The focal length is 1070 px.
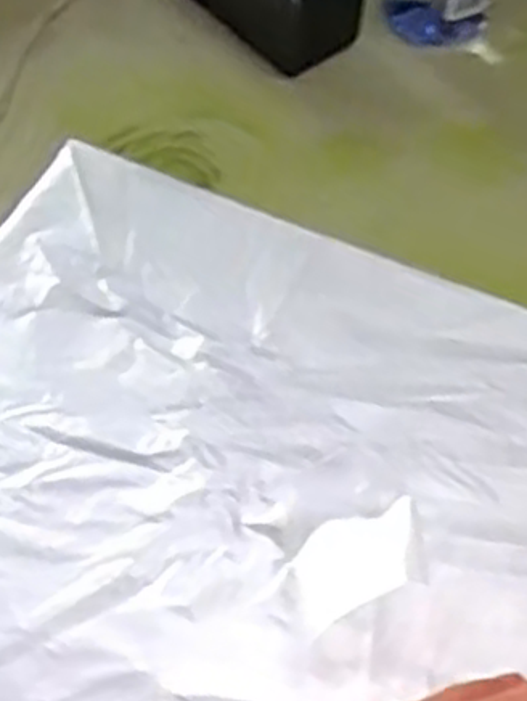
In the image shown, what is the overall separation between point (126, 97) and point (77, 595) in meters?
0.284

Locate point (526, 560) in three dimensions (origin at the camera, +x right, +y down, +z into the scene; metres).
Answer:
(0.102, 0.082, 0.422)

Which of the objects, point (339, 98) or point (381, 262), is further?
point (339, 98)

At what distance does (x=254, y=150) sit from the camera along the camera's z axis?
1.819ft

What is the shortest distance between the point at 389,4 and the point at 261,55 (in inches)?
3.25

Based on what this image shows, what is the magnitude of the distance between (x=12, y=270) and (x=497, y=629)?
0.879 feet

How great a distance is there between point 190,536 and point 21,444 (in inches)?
3.33

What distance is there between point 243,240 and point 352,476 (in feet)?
0.502

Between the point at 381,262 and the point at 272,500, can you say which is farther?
the point at 381,262

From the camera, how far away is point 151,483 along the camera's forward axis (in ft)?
1.429

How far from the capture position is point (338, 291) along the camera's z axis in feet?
1.631

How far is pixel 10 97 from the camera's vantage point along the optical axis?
0.572 metres

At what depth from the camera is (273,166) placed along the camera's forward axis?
1.799 feet

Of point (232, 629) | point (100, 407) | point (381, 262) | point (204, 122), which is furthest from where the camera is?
point (204, 122)

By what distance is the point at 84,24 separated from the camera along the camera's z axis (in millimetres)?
603

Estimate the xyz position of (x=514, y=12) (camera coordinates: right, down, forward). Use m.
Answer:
(0.134, -0.181, 0.620)

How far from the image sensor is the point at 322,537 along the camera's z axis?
40.1 centimetres

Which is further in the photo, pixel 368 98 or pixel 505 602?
pixel 368 98

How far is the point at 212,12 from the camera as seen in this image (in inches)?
23.76

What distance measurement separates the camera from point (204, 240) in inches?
20.29

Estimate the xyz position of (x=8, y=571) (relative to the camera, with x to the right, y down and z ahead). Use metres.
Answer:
(-0.100, 0.087, 0.409)

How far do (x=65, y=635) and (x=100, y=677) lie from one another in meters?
0.022

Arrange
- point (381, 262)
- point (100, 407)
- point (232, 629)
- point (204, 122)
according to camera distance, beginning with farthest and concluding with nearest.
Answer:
point (204, 122)
point (381, 262)
point (100, 407)
point (232, 629)
